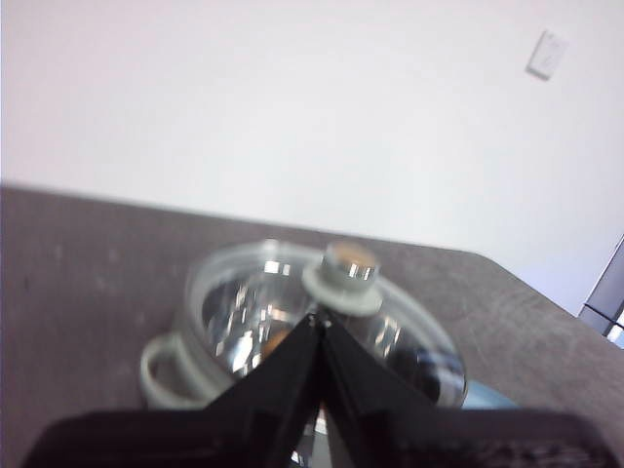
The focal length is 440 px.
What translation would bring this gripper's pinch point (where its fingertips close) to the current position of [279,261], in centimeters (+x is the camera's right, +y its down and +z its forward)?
(-4.0, 0.0, 30.8)

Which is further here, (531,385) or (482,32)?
(482,32)

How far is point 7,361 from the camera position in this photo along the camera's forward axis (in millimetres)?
384

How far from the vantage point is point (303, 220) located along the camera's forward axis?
971 mm

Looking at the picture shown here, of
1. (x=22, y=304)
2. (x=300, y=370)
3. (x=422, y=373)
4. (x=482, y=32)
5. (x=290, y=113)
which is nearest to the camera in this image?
(x=300, y=370)

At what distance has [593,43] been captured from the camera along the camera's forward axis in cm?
106.6

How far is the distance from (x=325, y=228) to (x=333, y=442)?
2.964 ft

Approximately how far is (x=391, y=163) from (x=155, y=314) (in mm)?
651

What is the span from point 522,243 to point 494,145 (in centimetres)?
38.3

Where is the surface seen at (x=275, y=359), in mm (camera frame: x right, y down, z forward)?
(-10, 28, 98)

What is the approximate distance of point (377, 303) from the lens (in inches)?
14.16

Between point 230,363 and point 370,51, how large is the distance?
73.8 cm

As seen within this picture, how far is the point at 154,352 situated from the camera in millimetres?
292

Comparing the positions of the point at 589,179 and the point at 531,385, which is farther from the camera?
the point at 589,179

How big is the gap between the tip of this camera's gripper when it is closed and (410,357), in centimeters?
30.8

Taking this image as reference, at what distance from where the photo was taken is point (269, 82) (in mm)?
800

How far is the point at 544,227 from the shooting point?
134.6cm

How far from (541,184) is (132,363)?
3.849 feet

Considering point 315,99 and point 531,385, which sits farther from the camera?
point 315,99

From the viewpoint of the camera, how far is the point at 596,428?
621 millimetres

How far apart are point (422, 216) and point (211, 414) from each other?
109.5cm

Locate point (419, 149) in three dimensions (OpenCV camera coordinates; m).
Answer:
(0.229, -0.195, 1.014)

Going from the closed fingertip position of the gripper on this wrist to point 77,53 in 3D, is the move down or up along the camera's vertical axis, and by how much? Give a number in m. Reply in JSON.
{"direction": "up", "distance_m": 0.296}

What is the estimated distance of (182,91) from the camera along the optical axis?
29.33 inches

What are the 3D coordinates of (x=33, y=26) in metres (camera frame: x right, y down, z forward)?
(-0.402, -0.292, 0.621)

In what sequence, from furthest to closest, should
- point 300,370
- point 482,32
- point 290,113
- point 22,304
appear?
1. point 482,32
2. point 290,113
3. point 22,304
4. point 300,370

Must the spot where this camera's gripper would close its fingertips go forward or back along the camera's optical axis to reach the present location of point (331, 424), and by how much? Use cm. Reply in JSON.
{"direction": "back", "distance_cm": 3.0}
